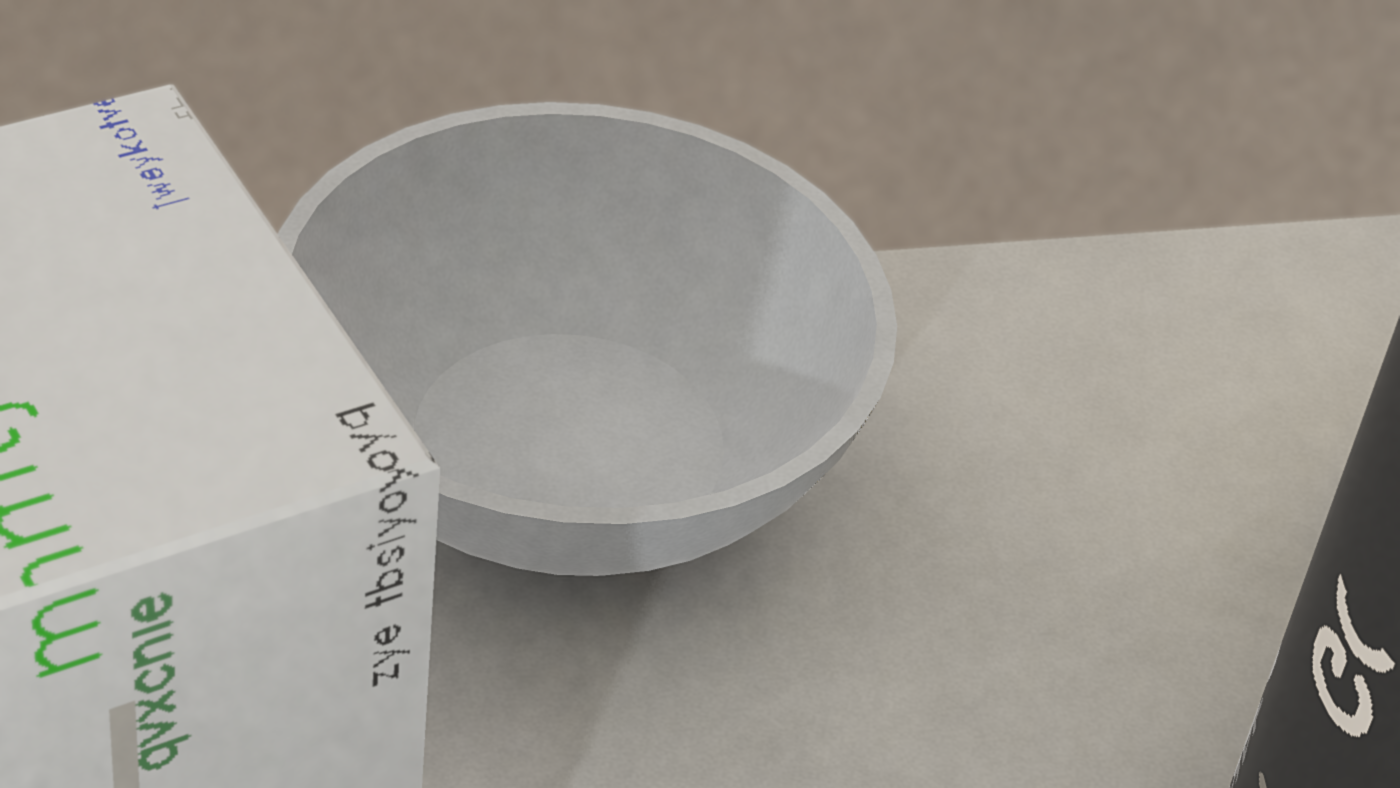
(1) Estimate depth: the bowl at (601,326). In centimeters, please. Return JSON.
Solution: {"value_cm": 44.9}
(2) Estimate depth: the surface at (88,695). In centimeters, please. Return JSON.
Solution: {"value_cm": 25.9}
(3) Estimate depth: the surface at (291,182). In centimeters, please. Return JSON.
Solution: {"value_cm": 82.7}
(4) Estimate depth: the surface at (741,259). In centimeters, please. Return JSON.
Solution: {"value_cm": 44.4}
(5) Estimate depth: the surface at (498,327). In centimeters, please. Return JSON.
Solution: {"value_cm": 44.7}
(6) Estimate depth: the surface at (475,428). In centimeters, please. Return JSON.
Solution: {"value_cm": 43.1}
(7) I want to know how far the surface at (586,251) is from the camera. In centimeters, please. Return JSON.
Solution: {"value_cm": 45.0}
